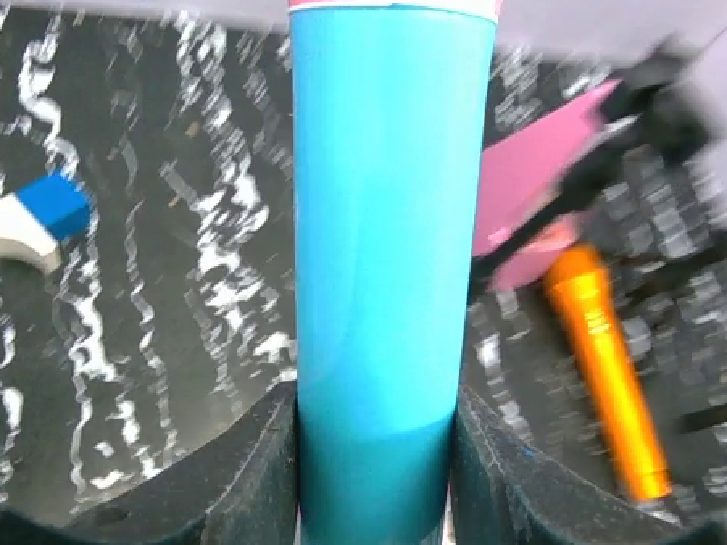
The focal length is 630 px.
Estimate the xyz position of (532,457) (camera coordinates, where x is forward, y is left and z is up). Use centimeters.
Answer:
(9.6, -2.6, -2.9)

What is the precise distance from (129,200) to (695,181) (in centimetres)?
64.4

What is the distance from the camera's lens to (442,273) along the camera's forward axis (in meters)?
0.11

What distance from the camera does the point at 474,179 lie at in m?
0.11

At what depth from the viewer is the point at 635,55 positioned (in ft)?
2.64

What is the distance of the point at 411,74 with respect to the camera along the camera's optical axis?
9.9 centimetres

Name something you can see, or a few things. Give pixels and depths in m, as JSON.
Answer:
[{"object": "blue microphone", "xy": [387, 253], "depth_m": 0.106}]

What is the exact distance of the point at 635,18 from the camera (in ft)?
2.43

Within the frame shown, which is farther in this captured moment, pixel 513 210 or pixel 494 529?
pixel 513 210

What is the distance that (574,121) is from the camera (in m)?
0.46

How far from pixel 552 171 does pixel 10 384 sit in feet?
1.34

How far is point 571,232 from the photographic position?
55.2 centimetres

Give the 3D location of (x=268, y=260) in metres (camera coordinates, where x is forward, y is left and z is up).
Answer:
(0.519, 0.077, 0.009)

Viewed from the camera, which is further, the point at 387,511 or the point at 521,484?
the point at 387,511

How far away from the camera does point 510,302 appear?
586 millimetres

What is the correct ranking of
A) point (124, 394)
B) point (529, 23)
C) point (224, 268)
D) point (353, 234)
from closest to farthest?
point (353, 234)
point (124, 394)
point (224, 268)
point (529, 23)

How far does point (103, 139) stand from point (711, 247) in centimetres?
50.2

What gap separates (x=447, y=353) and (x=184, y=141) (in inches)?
18.50
